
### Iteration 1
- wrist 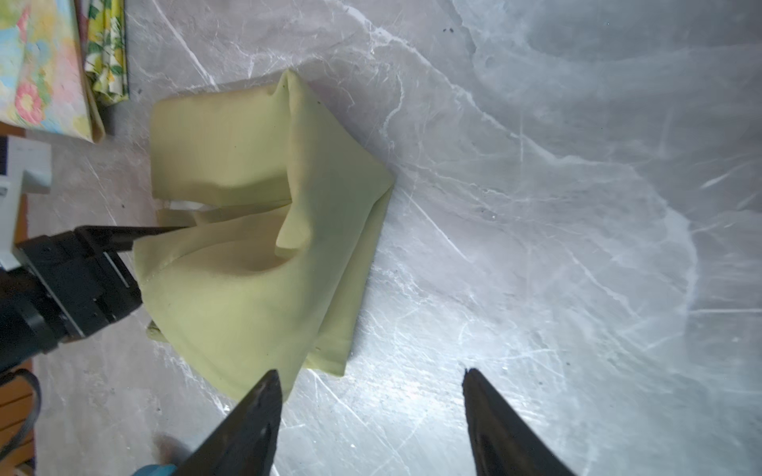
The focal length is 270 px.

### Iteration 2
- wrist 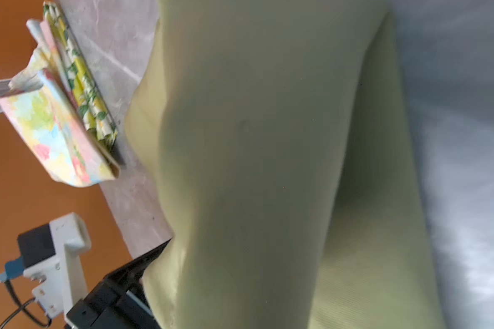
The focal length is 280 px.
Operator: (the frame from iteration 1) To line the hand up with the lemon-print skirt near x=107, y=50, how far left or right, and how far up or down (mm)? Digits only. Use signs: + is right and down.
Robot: [-290, -122]
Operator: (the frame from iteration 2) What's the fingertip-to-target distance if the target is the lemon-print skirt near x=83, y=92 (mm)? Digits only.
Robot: 376
